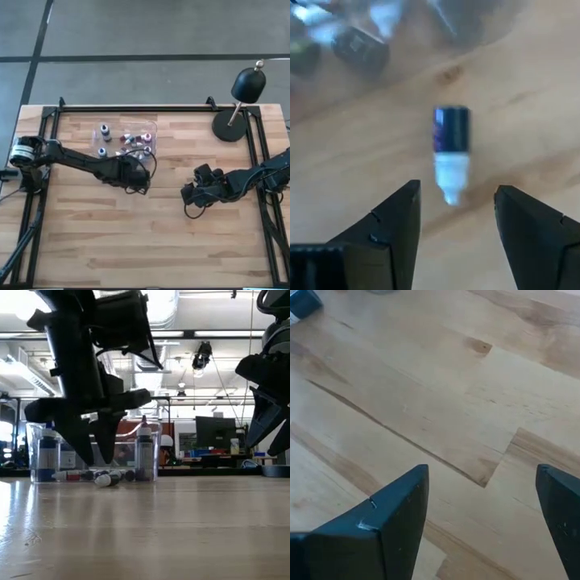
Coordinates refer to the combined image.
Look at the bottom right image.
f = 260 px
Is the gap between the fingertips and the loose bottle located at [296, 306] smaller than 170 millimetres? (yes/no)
No
